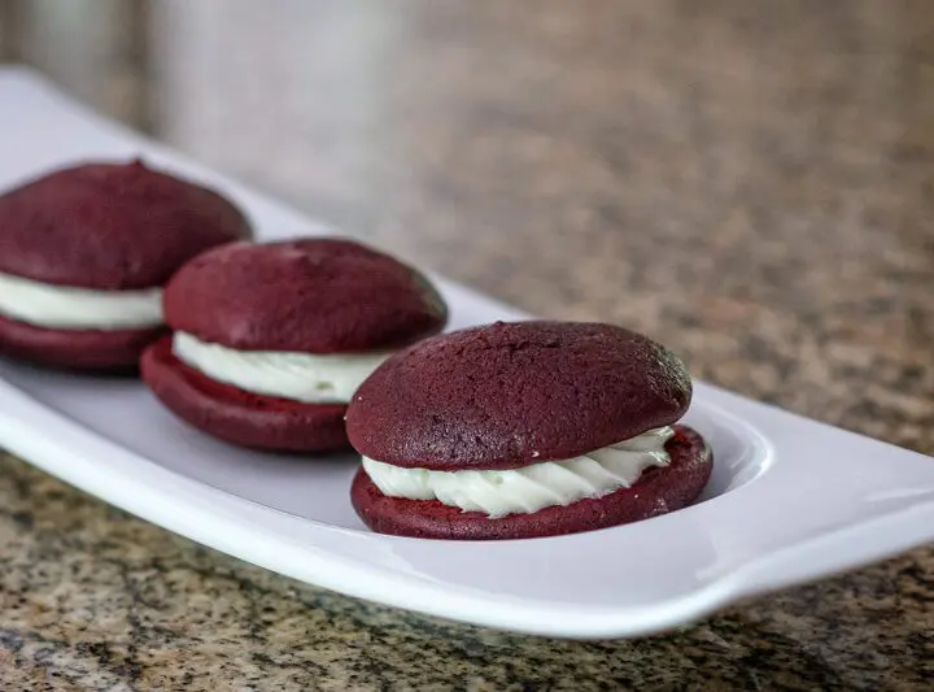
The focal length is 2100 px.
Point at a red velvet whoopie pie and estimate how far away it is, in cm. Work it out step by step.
Pixel: (526, 432)
Edges: (354, 445), (697, 432)
Apparent size = √((697 − 354)² + (445 − 432)²) = 343 px
Real size ≈ 7.2 cm
Depth = focal length × real size ÷ apparent size = 2100 × 7.2 ÷ 343 = 44.1 cm
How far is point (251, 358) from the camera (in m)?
0.512
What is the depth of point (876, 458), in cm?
43.7
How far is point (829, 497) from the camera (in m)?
0.420
